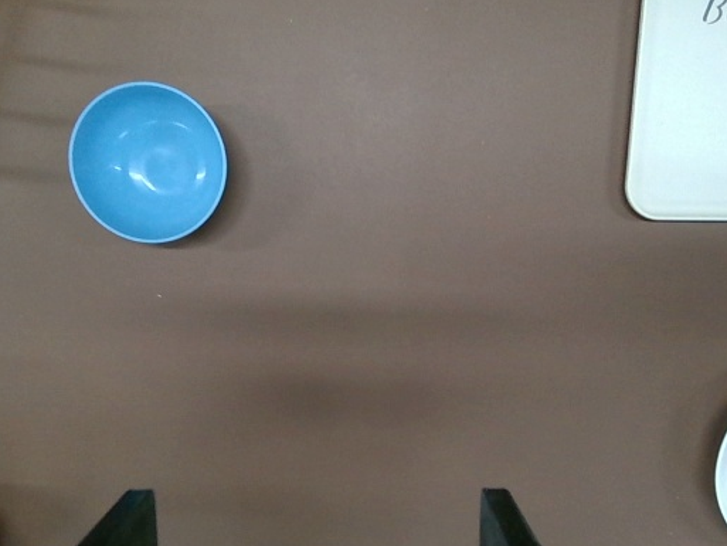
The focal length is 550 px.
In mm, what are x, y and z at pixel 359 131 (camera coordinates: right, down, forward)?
(-4, -132, 518)

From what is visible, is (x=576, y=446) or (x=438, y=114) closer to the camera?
(x=438, y=114)

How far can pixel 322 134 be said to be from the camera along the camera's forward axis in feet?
1.697

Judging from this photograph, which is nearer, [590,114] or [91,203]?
[91,203]

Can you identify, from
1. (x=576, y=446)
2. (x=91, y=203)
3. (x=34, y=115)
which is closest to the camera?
(x=91, y=203)

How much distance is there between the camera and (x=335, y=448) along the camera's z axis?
21.99 inches

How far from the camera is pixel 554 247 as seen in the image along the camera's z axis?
53.7 cm

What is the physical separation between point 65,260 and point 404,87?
0.364 metres

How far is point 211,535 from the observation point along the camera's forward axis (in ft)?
1.864

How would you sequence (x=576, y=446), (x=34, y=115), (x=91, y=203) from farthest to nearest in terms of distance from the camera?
(x=576, y=446)
(x=34, y=115)
(x=91, y=203)

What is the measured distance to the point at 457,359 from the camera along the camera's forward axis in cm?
54.9

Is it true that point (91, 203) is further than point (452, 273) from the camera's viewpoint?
No

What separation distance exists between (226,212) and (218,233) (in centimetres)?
2.2

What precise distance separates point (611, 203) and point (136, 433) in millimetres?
525

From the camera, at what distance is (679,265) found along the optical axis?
542 mm

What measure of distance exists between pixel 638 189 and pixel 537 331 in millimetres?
165

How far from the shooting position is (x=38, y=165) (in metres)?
0.514

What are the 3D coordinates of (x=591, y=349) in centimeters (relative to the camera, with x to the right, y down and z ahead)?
(22.9, 7.7, 55.1)

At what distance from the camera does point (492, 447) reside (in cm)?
56.2

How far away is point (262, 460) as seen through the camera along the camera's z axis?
0.558m

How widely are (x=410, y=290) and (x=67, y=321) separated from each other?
0.340 m

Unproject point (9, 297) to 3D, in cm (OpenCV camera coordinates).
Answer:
(-34.9, 2.4, 53.0)

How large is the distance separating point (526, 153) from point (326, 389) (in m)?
0.300
